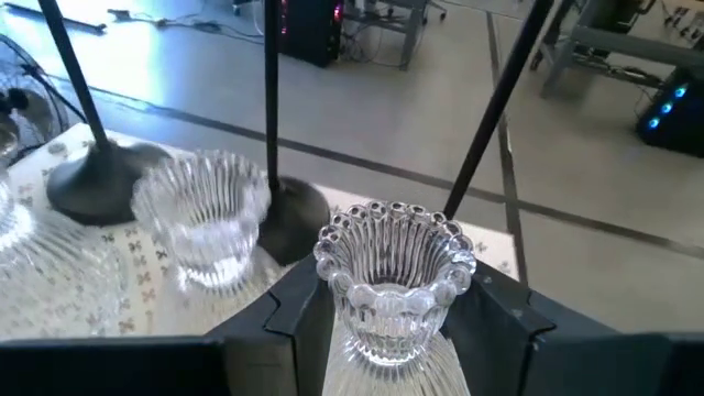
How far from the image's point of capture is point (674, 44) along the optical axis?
9.487 feet

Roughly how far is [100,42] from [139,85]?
67.7 cm

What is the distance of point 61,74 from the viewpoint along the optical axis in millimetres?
2075

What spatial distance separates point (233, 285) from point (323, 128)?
205.3 cm

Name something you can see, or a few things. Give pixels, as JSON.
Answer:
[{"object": "clear glass holder", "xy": [393, 274]}]

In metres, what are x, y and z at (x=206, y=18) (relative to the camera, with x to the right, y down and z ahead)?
(-1.298, -1.520, 2.987)

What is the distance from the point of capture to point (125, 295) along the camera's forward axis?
16.8cm

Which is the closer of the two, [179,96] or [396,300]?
[396,300]

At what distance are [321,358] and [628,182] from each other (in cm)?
275.1

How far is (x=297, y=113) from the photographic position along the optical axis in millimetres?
2197

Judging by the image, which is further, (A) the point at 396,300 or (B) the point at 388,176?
(B) the point at 388,176

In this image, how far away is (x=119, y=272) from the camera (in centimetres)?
17.6

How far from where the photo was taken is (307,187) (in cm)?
21.9

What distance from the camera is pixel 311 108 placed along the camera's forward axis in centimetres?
226.4

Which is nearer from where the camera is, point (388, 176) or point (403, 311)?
point (403, 311)

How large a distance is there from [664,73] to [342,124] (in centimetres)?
308.0

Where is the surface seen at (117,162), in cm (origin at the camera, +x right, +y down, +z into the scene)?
(-13.9, -2.0, 20.2)

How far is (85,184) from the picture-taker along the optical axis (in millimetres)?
196
